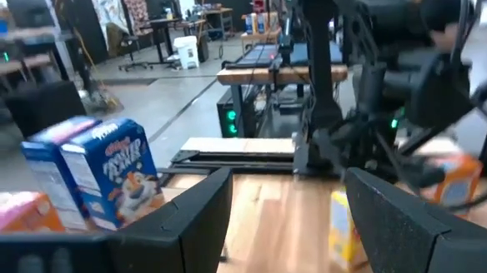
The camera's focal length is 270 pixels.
Taken left-right from the claw, the blue cereal box near (106, 153) is located 178 mm left.
Looking down the gripper's axis, the fingertips are behind the blue cereal box near (106, 153) by 155 mm.
